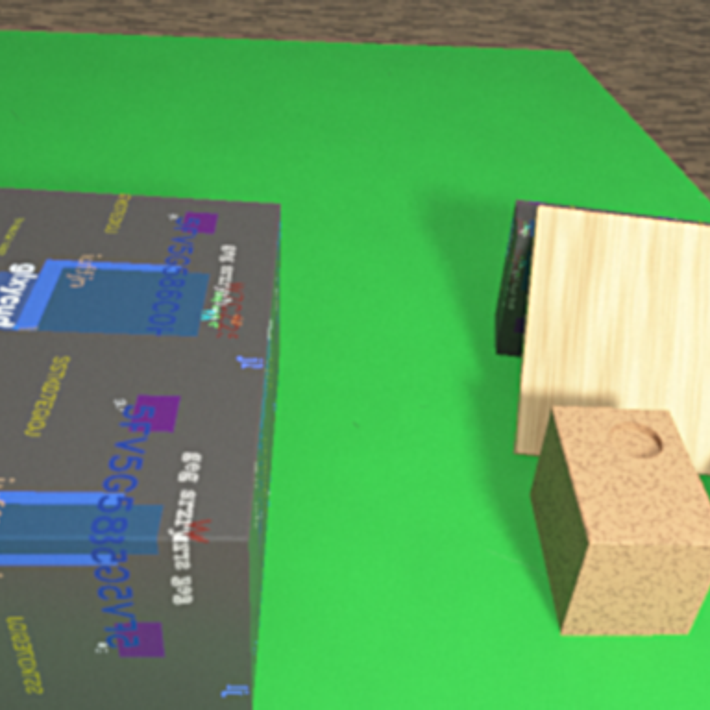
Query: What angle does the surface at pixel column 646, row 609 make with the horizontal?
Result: 90 deg
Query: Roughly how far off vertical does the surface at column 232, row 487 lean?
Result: 90 deg
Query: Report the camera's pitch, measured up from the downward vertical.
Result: 53 deg
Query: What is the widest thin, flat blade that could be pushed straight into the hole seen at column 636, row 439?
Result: 21 mm
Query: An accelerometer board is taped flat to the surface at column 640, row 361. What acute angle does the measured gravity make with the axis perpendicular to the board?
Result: 44 deg
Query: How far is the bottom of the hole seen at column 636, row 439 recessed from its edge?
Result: 4 mm
